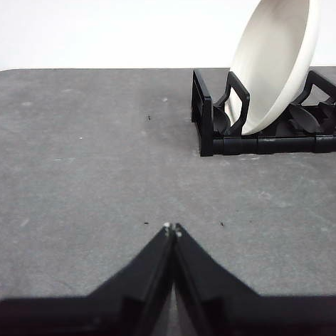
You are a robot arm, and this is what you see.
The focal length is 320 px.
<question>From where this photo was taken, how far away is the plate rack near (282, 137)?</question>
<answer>41.9 centimeters.</answer>
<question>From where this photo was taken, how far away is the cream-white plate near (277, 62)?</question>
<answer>41.6 centimeters.</answer>
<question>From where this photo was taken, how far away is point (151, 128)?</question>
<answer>48.4 centimeters.</answer>
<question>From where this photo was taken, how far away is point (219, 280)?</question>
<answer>8.5 centimeters.</answer>
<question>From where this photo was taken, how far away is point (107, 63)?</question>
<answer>74.2 centimeters.</answer>
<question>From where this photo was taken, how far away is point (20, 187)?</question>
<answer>35.8 centimeters.</answer>
